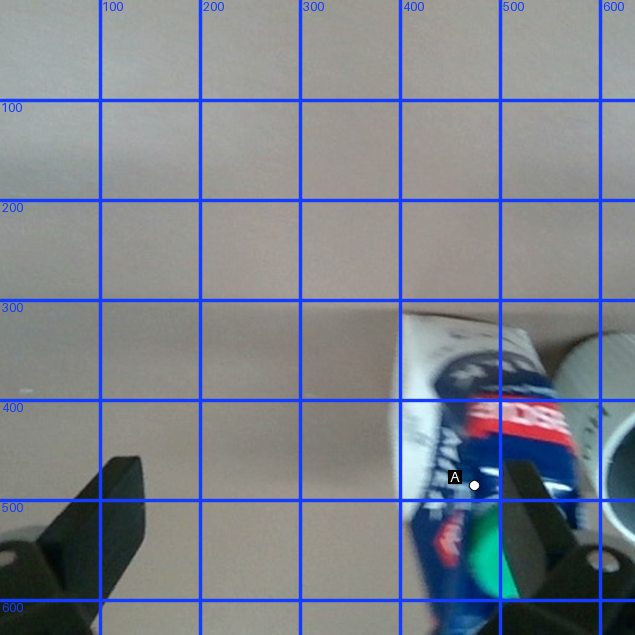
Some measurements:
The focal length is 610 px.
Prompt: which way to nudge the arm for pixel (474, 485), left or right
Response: Right.

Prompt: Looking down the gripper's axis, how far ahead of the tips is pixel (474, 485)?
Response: 29 millimetres.

